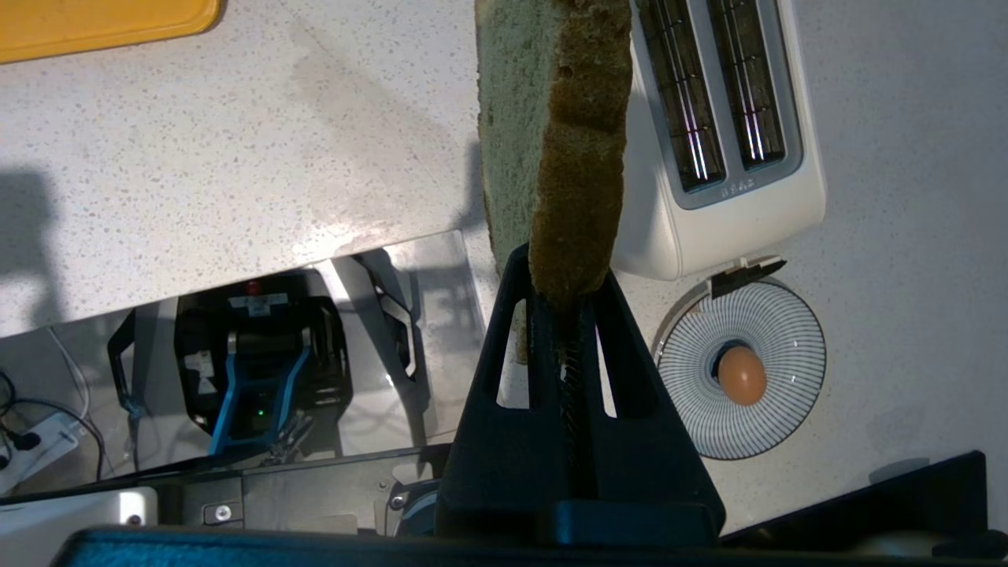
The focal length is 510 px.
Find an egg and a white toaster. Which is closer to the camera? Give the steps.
Egg: pixel (740, 367), depth ≈ 49.5 cm
White toaster: pixel (722, 170), depth ≈ 30.6 cm
Compare the depths: 30.6 < 49.5
Answer: white toaster
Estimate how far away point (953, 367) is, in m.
0.541
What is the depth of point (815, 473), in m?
0.533
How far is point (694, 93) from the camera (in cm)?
29.7
